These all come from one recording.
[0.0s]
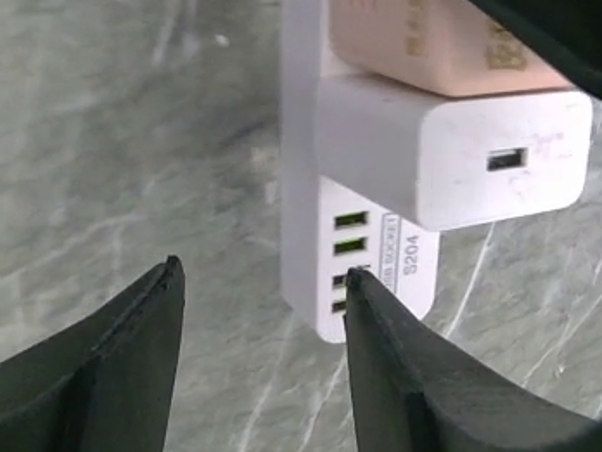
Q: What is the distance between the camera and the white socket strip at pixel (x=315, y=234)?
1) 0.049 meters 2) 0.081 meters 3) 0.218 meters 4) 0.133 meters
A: 3
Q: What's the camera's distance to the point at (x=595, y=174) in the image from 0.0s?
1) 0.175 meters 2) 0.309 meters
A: 2
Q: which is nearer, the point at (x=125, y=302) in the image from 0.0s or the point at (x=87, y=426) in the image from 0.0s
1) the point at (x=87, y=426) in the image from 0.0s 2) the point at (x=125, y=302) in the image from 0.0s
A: 1
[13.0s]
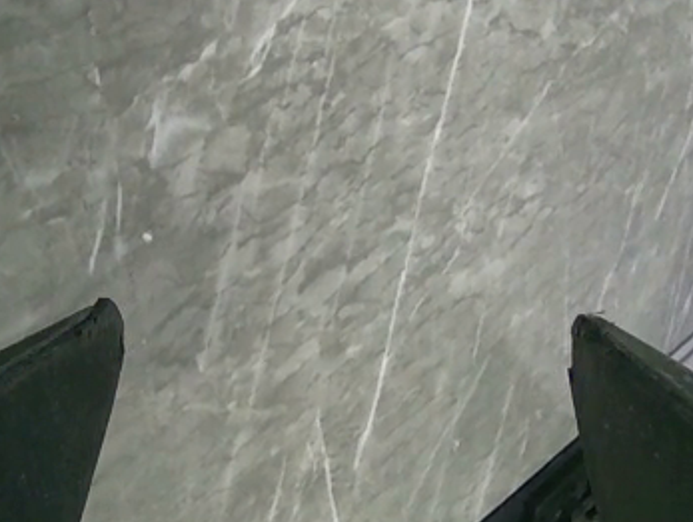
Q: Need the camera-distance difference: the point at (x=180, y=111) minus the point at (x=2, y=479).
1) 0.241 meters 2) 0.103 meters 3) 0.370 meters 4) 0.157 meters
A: 4
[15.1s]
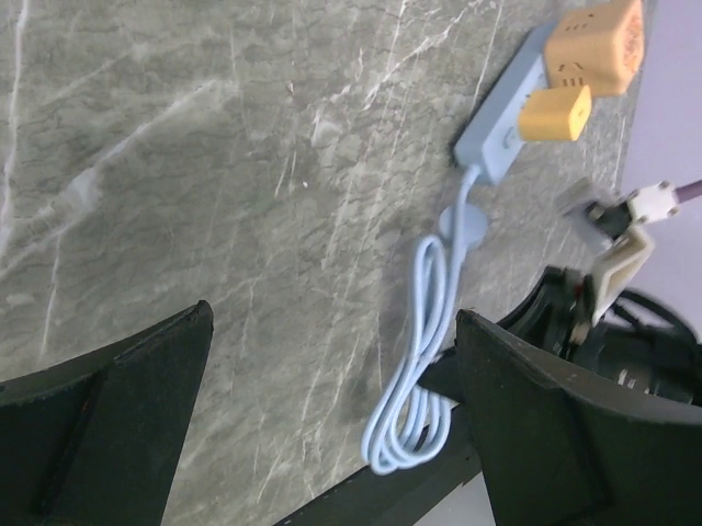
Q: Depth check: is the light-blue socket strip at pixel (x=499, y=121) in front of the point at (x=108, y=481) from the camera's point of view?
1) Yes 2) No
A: 2
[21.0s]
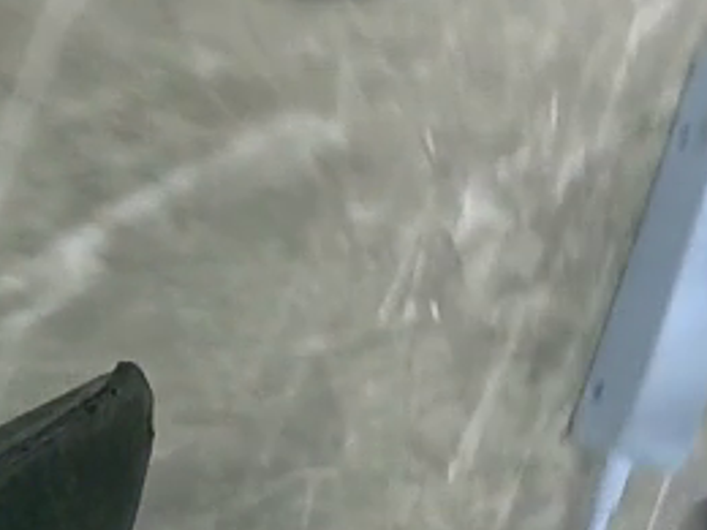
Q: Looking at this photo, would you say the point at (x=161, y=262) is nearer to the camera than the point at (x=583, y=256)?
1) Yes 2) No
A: 1
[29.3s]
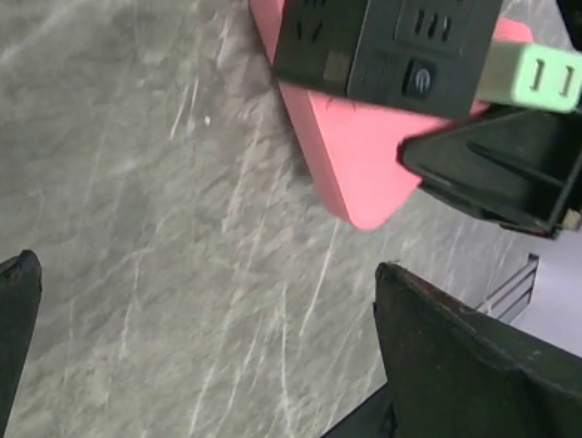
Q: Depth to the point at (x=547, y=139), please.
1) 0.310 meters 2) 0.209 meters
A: 1
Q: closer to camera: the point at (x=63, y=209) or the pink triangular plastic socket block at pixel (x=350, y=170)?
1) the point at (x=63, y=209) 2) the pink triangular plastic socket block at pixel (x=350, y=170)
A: 1
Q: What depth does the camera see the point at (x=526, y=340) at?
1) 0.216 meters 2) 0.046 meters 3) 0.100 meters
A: 3
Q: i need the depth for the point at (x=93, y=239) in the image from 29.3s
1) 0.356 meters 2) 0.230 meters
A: 2
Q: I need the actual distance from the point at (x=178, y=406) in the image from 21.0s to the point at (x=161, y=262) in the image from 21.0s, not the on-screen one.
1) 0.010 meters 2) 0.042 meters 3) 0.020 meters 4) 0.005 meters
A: 2
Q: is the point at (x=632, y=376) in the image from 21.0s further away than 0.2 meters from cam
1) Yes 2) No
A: 1
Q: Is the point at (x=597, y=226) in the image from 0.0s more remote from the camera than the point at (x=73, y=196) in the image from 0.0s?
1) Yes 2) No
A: 1
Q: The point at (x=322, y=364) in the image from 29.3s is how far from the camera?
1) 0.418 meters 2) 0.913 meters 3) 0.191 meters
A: 1
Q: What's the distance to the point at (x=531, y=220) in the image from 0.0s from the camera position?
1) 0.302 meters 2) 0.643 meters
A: 1
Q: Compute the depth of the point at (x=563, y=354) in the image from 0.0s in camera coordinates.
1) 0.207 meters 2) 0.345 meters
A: 2
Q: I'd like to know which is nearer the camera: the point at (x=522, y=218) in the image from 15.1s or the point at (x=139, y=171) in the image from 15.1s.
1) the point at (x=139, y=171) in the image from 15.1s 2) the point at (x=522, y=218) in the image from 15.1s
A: 1
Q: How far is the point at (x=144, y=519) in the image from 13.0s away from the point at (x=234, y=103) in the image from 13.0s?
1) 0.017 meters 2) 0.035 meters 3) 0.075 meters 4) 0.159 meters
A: 4
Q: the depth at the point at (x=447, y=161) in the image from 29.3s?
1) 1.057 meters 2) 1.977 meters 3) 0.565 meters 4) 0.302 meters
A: 4
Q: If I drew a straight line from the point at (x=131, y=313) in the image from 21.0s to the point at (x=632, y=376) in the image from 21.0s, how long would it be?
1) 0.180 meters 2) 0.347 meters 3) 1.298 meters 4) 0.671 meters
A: 1
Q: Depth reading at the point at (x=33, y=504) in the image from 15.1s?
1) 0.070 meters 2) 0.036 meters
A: 1
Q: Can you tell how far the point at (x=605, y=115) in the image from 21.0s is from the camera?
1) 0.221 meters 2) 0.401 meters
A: 2
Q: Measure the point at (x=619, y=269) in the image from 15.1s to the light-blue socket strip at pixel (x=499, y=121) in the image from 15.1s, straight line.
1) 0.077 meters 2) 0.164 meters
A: 2
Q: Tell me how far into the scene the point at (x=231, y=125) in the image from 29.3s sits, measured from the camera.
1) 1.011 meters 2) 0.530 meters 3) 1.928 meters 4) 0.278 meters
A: 4
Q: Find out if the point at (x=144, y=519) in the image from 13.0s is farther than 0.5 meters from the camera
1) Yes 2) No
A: 2
